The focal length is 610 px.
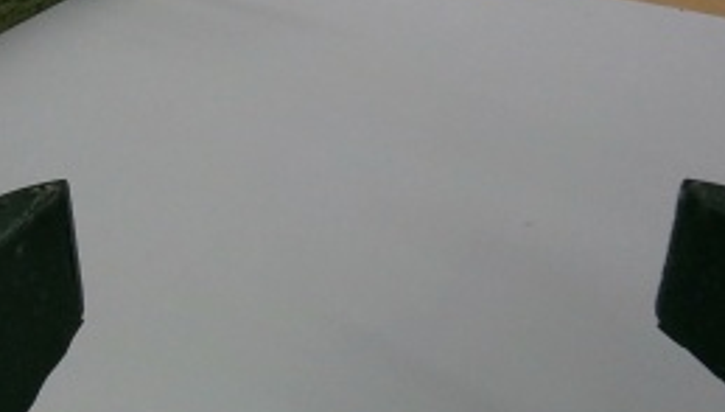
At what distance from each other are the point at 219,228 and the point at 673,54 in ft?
0.907

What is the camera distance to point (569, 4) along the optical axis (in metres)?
0.408

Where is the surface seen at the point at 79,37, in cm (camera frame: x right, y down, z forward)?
(-20.6, -12.2, 41.8)

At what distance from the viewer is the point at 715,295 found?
9.0 cm

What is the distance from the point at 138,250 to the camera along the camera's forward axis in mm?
276

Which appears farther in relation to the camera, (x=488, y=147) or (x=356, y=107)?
(x=356, y=107)

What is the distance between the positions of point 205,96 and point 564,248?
0.218 meters

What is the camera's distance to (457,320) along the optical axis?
0.245 meters

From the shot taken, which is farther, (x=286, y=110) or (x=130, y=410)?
(x=286, y=110)

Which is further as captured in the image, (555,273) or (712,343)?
(555,273)

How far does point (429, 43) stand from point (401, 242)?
0.165 m

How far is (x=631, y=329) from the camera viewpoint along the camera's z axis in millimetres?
239

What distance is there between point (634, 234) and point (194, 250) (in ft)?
0.633

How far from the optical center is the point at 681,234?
0.093 metres

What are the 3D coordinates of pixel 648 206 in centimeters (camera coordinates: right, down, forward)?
(12.6, -0.1, 28.2)

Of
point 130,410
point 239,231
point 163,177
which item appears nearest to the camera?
point 130,410

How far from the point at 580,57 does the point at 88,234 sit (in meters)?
0.291

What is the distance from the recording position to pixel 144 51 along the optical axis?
1.307 feet

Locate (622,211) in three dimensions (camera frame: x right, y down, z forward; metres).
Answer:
(0.114, 0.002, 0.280)

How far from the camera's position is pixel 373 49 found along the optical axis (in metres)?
0.383

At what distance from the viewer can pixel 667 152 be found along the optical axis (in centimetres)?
30.5

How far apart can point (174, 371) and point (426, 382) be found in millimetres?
95

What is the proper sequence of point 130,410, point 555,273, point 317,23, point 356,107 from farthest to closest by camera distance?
point 317,23
point 356,107
point 555,273
point 130,410
